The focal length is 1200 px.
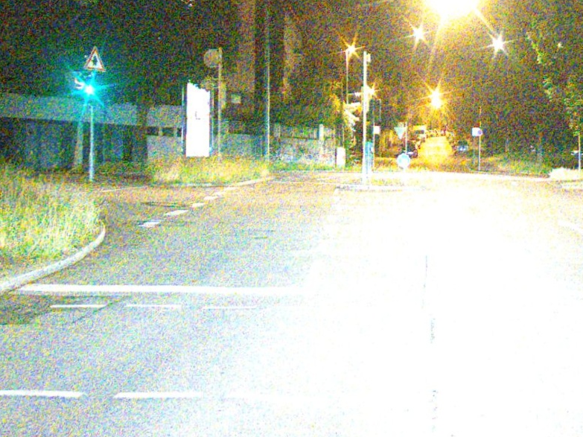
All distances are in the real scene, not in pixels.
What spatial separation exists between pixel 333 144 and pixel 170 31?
27551 millimetres

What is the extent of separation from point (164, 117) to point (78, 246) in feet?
160

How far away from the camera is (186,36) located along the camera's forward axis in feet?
162

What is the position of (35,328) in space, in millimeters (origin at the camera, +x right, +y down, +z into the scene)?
(-2105, 864, 10525)

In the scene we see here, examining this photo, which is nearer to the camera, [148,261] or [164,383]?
[164,383]

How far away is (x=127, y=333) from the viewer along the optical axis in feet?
33.3

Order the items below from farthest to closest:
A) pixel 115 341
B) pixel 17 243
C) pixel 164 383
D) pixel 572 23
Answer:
pixel 572 23 → pixel 17 243 → pixel 115 341 → pixel 164 383

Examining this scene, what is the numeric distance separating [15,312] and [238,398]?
4.51 metres

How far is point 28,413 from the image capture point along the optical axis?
23.7ft

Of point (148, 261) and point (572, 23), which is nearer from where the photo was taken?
point (148, 261)

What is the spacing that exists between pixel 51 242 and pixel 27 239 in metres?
0.28

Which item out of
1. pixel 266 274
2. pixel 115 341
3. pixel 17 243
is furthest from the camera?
pixel 17 243

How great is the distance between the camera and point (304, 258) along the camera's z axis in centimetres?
1628

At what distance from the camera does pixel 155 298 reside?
40.5ft

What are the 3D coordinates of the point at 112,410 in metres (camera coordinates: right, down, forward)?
(-1.02, 1.05, 7.28)

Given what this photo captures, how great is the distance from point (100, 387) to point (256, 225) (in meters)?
14.4

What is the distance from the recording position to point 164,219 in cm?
2391

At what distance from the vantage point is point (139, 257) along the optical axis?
1641 cm

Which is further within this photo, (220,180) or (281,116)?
(281,116)

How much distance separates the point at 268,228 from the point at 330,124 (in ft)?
179

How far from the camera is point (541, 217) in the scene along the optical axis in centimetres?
2647

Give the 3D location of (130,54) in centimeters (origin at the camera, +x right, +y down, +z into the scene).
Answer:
(-630, -618, 4859)

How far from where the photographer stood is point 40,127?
6348 centimetres
